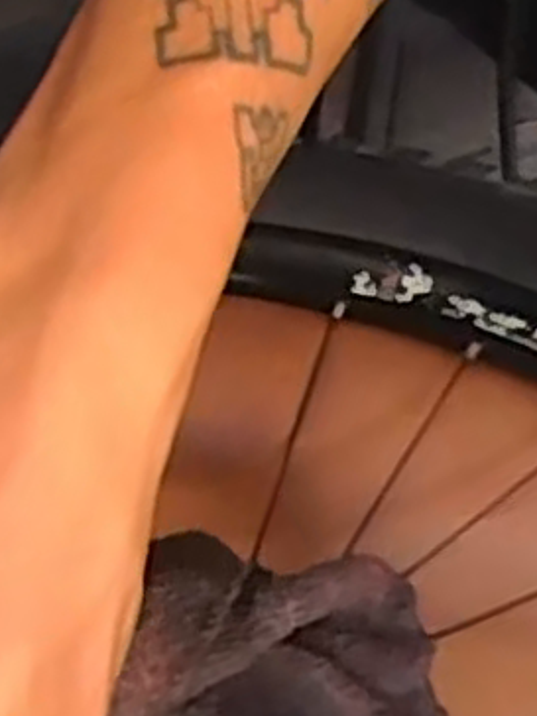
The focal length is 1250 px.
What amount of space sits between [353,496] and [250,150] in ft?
0.661

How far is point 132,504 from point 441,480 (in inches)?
8.44

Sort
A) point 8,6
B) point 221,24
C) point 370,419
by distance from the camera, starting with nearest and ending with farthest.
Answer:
point 221,24
point 370,419
point 8,6

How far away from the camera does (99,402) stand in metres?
0.229

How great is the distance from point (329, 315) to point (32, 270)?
0.247 metres

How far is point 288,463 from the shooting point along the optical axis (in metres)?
0.436

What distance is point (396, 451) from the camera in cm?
43.4

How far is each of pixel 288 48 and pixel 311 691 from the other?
0.162m

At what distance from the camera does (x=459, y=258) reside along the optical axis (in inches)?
18.26

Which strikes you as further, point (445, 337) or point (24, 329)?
point (445, 337)

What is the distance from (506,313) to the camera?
44.8cm

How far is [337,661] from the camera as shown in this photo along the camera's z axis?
33.3 centimetres

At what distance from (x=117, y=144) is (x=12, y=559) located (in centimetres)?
8.3

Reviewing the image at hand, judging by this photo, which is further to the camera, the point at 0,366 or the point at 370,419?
the point at 370,419

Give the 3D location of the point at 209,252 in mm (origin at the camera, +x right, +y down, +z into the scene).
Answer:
(-12, -21, 245)

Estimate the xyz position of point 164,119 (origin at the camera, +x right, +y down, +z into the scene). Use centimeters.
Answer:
(-2.1, -4.7, 24.6)

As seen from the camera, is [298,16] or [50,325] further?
[298,16]

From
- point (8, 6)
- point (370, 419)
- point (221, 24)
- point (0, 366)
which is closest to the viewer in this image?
point (0, 366)

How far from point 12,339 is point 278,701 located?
13.5 cm

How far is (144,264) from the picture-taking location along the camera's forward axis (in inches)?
9.32

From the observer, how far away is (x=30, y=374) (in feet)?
0.739

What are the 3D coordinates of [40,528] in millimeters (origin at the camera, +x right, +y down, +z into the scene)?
(-40, 30, 222)

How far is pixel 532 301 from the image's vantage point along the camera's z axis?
0.446m
